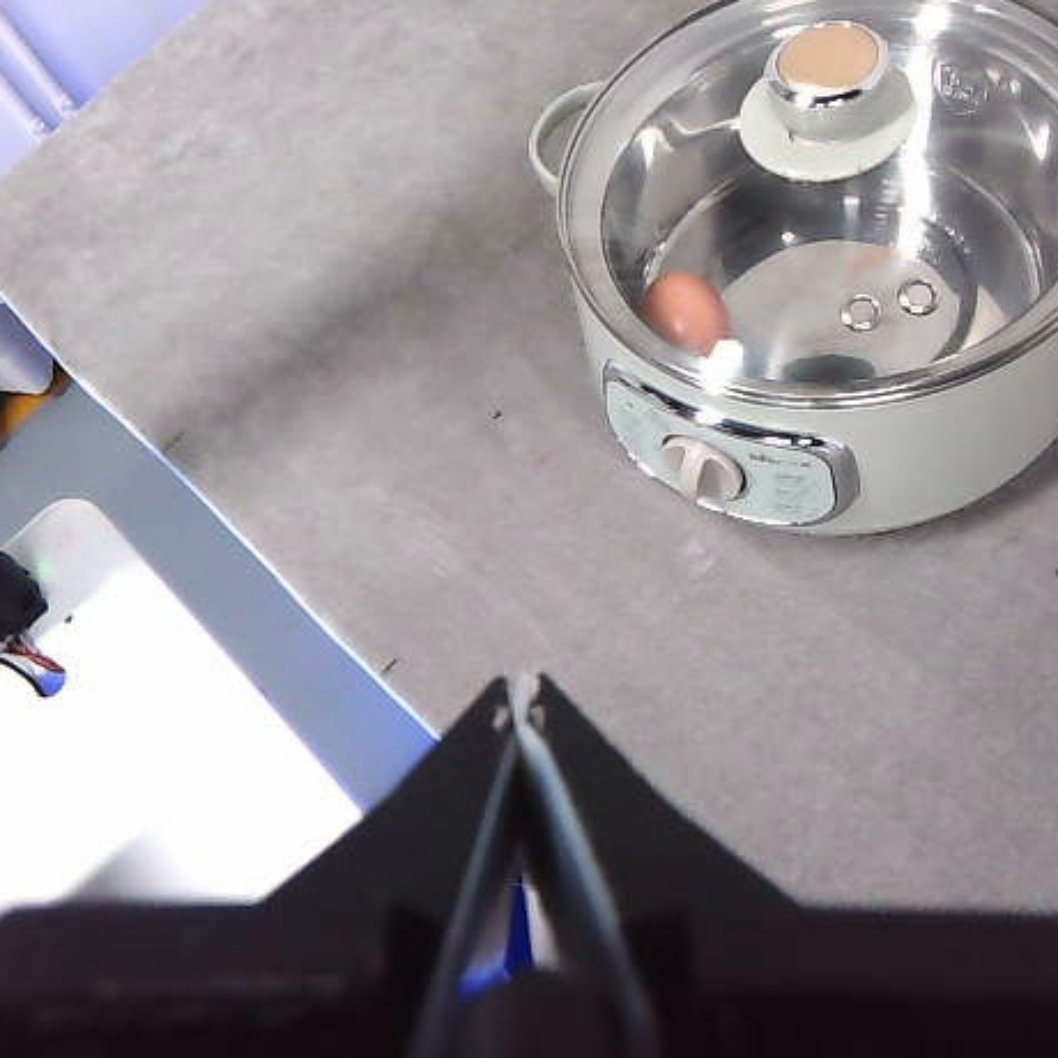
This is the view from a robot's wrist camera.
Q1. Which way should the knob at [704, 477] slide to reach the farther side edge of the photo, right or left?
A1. Left

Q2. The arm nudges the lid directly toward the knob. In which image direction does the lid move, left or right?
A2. Left

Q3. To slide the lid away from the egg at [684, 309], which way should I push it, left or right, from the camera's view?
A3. Right

